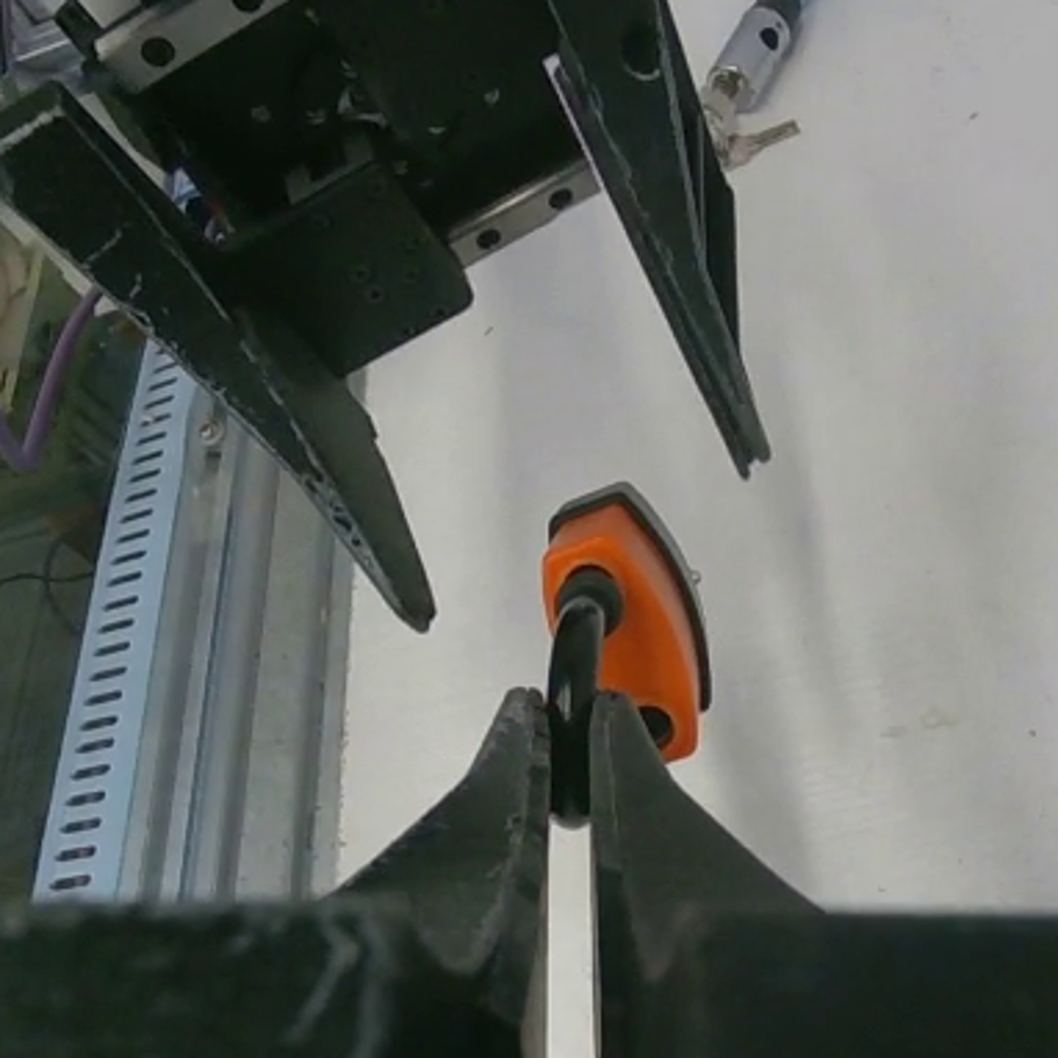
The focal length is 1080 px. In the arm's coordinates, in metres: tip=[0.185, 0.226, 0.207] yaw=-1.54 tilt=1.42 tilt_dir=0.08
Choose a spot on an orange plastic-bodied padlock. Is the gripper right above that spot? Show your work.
Orange plastic-bodied padlock: pixel (610, 533)
Going straight down, the gripper lands at: (773, 975)
Error right in the image ≈ 0.001 m
Error up in the image ≈ 0.040 m
Image right, in the arm's axes = (cos(yaw), sin(yaw)) = (cos(-1.54), sin(-1.54)) = (0.031, -1.000)
Image up, in the arm's axes = (-sin(yaw), cos(yaw)) = (1.000, 0.031)
Move = error right × image right + error up × image up = 0.001 × (0.031, -1.000) + 0.040 × (1.000, 0.031) = (0.040, 0.000) m
Target = tip + move = (0.185, 0.226) + (0.040, 0.000) = (0.225, 0.226) m
Length of the move = √(0.040² + 0.000²) = 0.040 m
Lined up (within 0.02 m)? 0.040 ≥ 0.02, so no
